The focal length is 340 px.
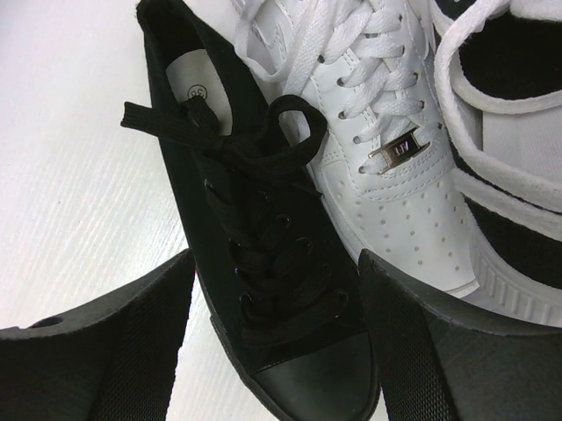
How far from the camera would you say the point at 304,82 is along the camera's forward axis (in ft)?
0.50

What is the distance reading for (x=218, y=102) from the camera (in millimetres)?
218

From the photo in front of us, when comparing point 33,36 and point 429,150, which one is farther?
point 33,36

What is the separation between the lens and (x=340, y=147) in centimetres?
15.9

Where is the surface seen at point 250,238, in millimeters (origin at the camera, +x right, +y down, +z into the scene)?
(-14, 13, 169)

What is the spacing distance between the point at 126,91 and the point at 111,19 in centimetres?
5.7

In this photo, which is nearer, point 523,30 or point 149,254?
point 523,30

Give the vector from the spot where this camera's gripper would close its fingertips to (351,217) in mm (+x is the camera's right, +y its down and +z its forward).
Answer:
(38, -18, 21)

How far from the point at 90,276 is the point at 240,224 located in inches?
5.29

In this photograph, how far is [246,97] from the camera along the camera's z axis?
0.18 m

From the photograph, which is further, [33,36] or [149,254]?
[33,36]

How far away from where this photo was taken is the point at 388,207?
0.16 m

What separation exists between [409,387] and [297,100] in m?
0.12

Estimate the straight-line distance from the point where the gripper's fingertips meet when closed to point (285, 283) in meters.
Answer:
0.03

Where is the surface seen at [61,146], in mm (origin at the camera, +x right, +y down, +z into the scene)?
(-156, -47, 243)

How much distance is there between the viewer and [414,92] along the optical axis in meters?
0.15

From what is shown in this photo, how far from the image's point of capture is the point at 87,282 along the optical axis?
0.23 metres

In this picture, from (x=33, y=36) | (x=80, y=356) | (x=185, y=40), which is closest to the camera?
(x=80, y=356)

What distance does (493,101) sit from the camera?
14.0 cm

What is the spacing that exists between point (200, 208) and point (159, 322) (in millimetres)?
88

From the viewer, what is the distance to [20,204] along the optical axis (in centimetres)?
24.2

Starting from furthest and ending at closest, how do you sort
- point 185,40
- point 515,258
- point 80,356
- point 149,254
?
point 149,254 > point 185,40 > point 515,258 > point 80,356

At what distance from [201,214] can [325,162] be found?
7.1 centimetres

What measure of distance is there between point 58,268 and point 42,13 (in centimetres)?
18.9

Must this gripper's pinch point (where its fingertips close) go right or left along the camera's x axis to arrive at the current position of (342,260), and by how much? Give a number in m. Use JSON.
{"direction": "right", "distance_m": 0.035}

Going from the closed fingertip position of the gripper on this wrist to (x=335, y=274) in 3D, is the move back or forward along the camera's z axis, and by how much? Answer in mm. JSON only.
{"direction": "forward", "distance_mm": 28}

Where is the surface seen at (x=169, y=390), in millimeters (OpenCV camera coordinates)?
(-37, 60, 114)
